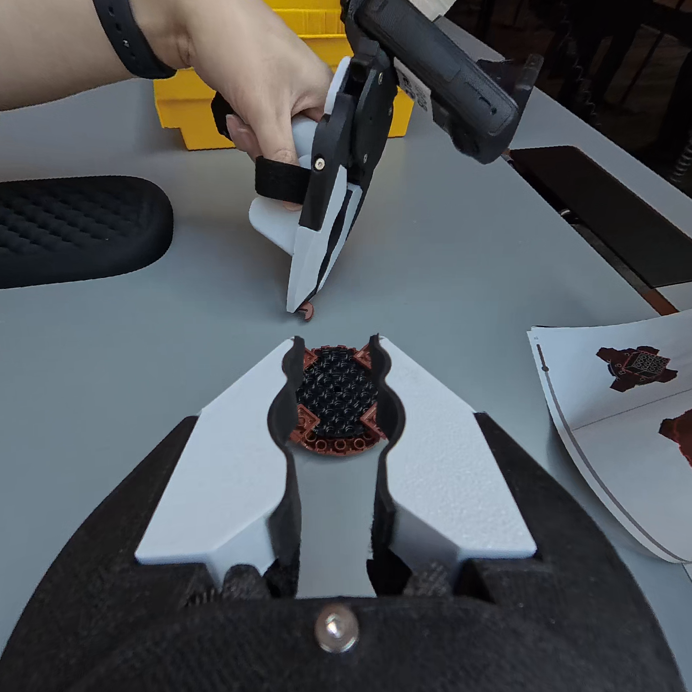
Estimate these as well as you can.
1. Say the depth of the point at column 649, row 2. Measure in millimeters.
1567 millimeters
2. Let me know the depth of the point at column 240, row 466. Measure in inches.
3.1 inches
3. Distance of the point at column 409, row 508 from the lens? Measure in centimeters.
6.8 centimeters
